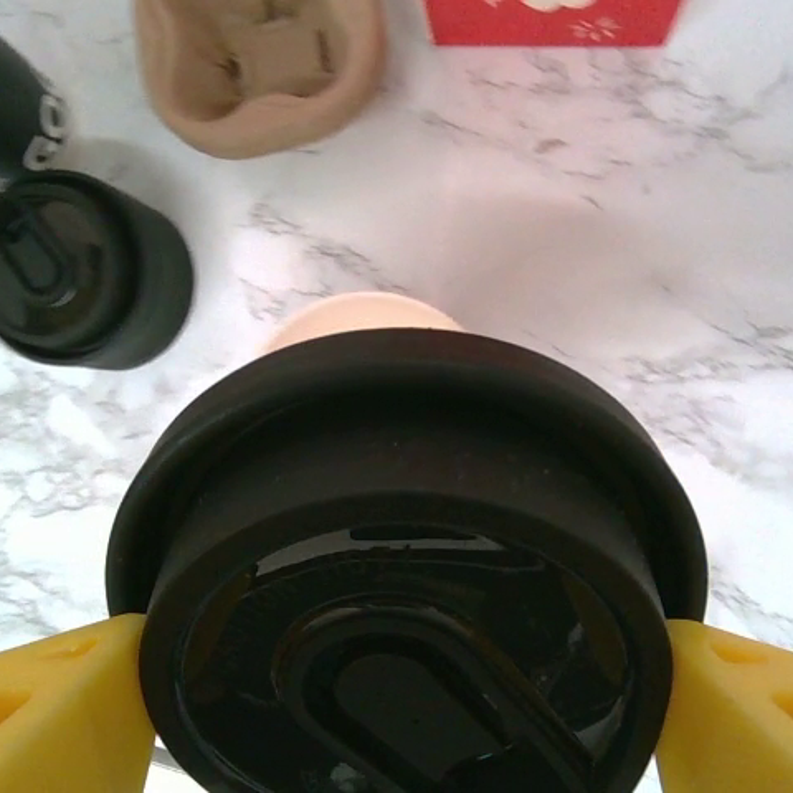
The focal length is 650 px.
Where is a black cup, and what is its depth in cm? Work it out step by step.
Location: (81, 273)
Opposite edges: (72, 364), (88, 178)
Size in the image = sqrt((88 - 72)^2 + (364 - 178)^2) = 187 px
Actual size: about 8.4 cm
Distance = focal length * actual size / size in the image = 650 * 8.4 / 187 = 29.2 cm
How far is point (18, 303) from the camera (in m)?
0.285
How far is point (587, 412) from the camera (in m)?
0.078
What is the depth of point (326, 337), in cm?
8.3
